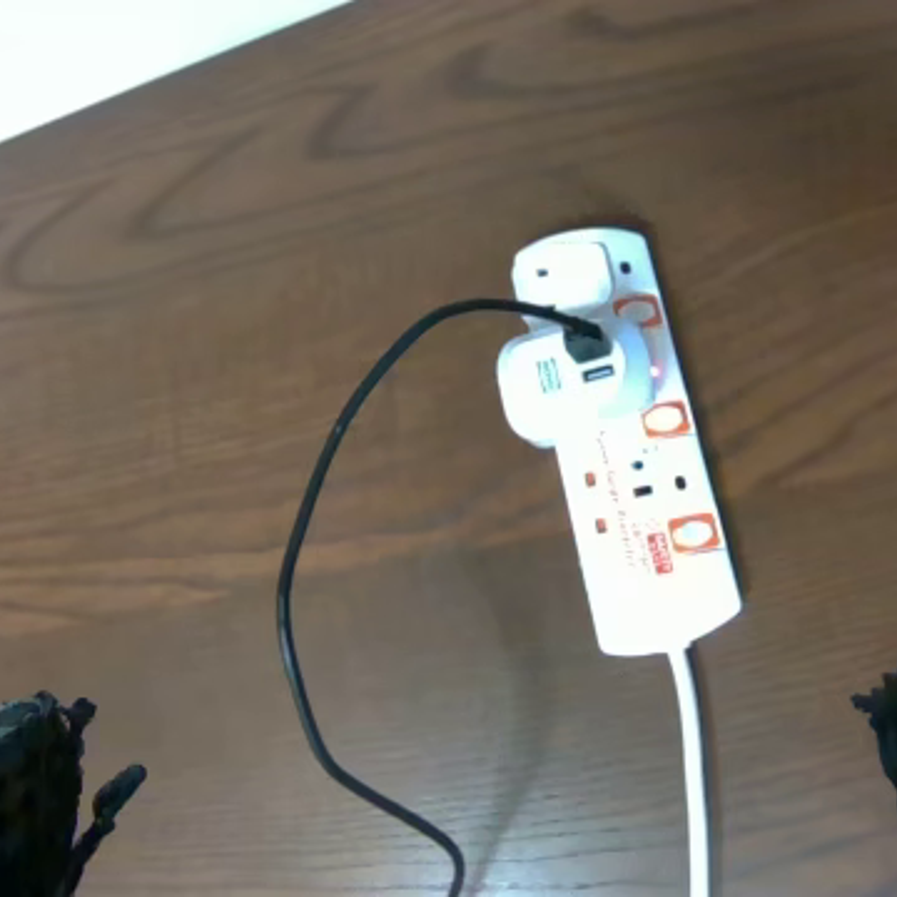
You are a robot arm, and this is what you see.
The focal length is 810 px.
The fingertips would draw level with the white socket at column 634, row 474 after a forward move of 26cm.
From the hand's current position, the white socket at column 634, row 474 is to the right.
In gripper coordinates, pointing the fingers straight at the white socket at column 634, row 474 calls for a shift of 8cm to the right and 10cm down.
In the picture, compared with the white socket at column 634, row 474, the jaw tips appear lower.
